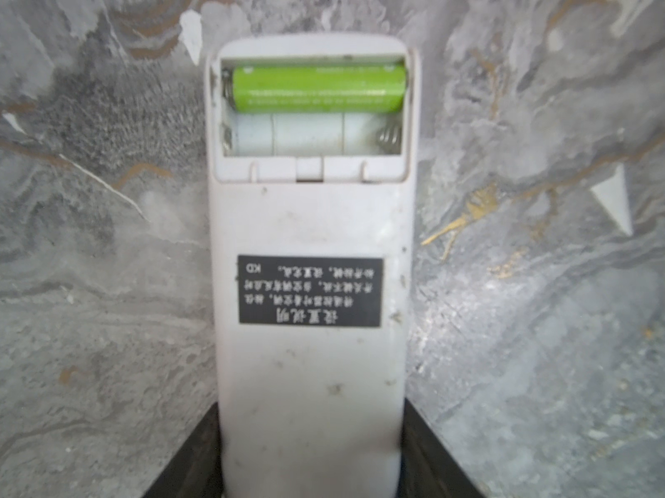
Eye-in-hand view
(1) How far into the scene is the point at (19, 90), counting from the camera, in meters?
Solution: Roughly 0.078 meters from the viewpoint.
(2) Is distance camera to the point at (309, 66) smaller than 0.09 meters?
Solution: Yes.
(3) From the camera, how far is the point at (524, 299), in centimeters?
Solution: 9.4 centimeters.
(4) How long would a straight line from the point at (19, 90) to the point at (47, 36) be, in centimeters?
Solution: About 1.8 centimeters apart.
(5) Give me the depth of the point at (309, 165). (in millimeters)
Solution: It's 71 millimeters away.
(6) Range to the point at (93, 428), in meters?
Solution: That's 0.094 meters.
